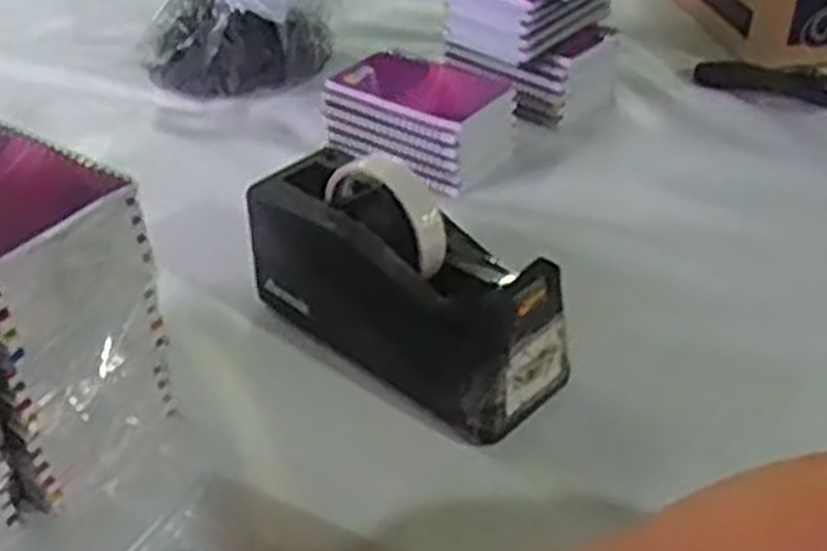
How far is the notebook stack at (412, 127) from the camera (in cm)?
80.5
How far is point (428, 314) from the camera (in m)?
0.554
